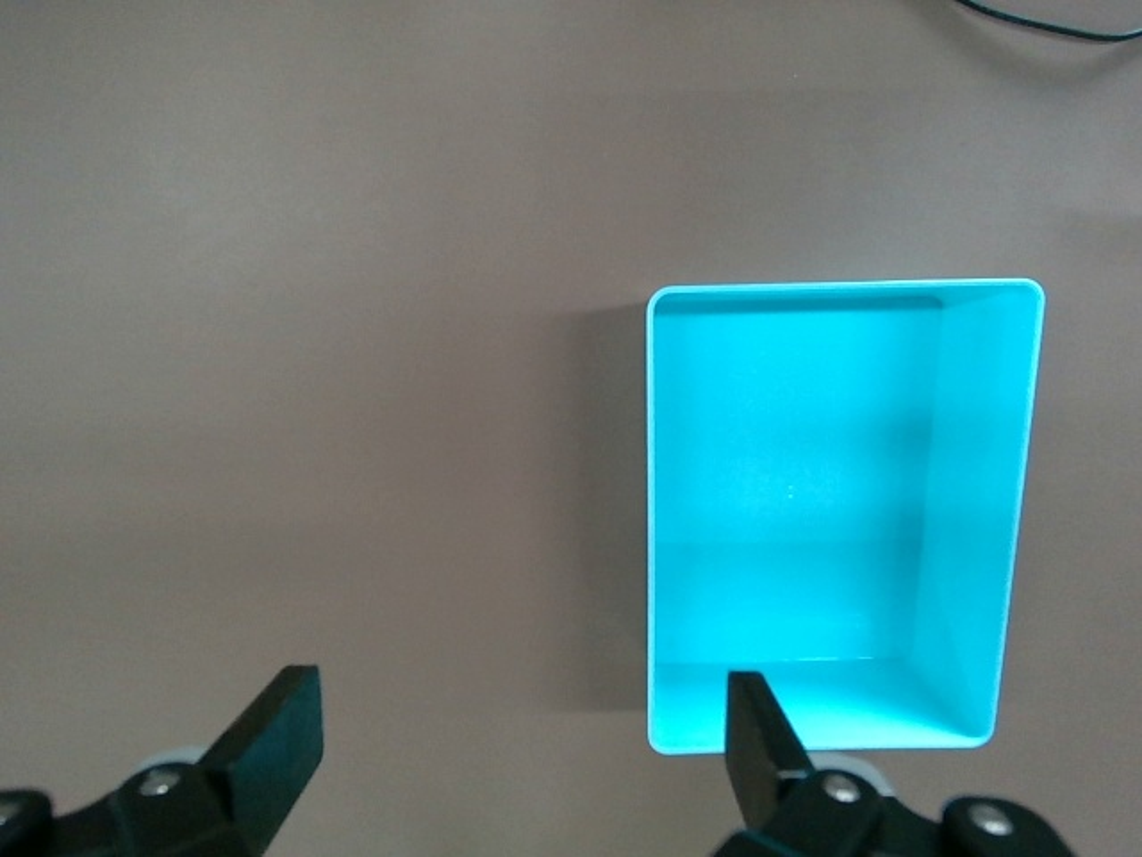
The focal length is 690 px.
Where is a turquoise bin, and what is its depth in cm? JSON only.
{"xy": [839, 427], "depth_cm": 53.1}
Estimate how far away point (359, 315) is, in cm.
51.5
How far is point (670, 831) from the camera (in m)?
0.610
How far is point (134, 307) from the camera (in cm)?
51.5
